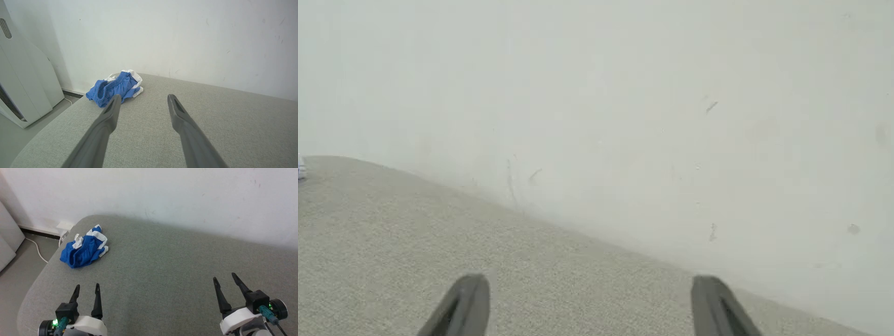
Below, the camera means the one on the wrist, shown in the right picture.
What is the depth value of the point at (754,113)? Approx. 47.8 centimetres.
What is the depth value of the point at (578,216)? Approx. 61.4 centimetres.
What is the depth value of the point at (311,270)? Approx. 36.9 centimetres.
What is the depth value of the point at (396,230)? Approx. 44.5 centimetres.
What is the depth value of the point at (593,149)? Approx. 57.7 centimetres.
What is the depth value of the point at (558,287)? Approx. 37.7 centimetres.
